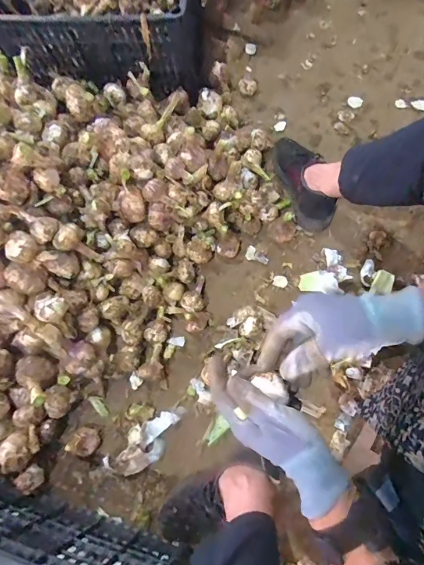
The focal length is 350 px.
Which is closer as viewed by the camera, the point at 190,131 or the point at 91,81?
the point at 190,131

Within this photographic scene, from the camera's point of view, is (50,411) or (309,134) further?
(309,134)

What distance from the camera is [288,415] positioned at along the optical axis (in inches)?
12.68

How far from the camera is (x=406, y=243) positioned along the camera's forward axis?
2.540 feet

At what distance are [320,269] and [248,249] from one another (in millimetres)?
165

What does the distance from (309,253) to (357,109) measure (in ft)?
1.47

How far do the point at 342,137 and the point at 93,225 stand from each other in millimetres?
646

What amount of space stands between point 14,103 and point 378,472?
0.95 meters

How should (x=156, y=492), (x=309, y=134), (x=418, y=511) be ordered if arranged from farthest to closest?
(x=309, y=134) → (x=156, y=492) → (x=418, y=511)

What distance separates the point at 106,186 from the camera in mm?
759

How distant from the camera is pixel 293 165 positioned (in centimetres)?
80.3

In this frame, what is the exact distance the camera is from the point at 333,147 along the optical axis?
2.910ft

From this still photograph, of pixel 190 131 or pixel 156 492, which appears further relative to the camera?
pixel 190 131

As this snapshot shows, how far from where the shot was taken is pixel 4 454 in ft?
2.08

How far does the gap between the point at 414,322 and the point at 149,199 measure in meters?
0.55

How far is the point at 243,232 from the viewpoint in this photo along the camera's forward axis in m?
0.81

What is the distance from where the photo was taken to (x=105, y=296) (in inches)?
29.27

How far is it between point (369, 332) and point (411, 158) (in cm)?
29.1

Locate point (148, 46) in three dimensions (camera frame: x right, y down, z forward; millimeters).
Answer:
(-139, -532, 830)

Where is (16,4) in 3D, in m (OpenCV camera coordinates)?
(-0.458, -0.659, 0.904)

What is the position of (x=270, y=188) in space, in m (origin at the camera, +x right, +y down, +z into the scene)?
(0.132, -0.209, 0.781)

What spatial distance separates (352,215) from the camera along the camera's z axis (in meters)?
0.79

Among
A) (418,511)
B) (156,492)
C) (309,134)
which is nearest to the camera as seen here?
(418,511)
